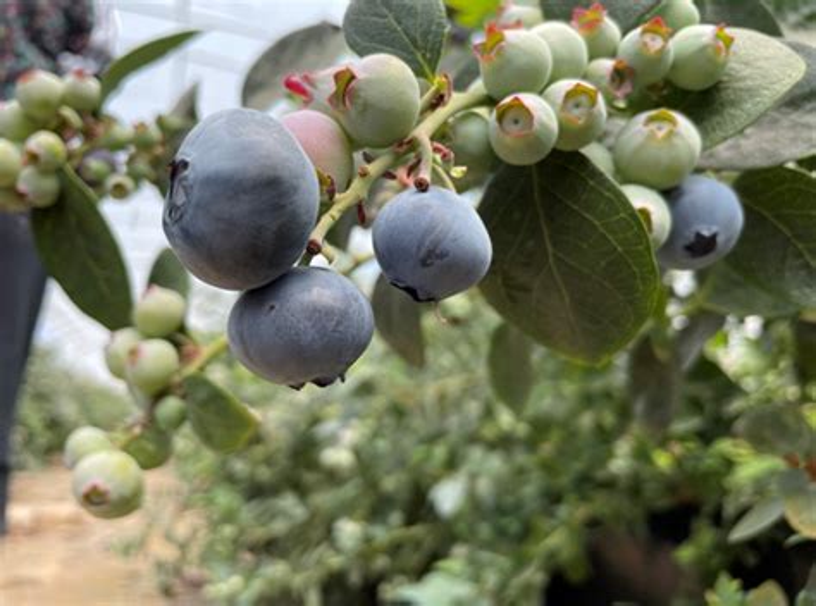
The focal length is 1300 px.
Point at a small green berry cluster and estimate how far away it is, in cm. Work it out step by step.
Position in the image: (154, 398)
Edges: (100, 517), (171, 290)
Size in pixels = sqrt((171 - 100)^2 + (517 - 290)^2) = 238 px
True size: about 3.7 cm
Depth = focal length * true size / size in pixels = 1300 * 3.7 / 238 = 20.2 cm
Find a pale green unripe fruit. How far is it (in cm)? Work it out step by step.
Position in the image: (376, 100)
Edges: (372, 147), (381, 54)
Size in pixels = sqrt((381 - 372)^2 + (147 - 54)^2) = 93 px
True size: about 1.1 cm
Depth = focal length * true size / size in pixels = 1300 * 1.1 / 93 = 15.4 cm
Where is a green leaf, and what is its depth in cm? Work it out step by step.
Position in the image: (568, 257)
Edges: (525, 167), (613, 352)
Size in pixels = sqrt((613 - 525)^2 + (352 - 167)^2) = 205 px
True size: about 3.0 cm
Depth = focal length * true size / size in pixels = 1300 * 3.0 / 205 = 19.0 cm
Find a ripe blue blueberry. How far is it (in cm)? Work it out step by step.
Position in the image: (240, 200)
Edges: (233, 288), (248, 111)
Size in pixels = sqrt((248 - 233)^2 + (288 - 111)^2) = 178 px
True size: about 1.9 cm
Depth = focal length * true size / size in pixels = 1300 * 1.9 / 178 = 13.9 cm
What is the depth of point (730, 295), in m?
0.231
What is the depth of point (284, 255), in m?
0.144
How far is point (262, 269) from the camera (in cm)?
14.3
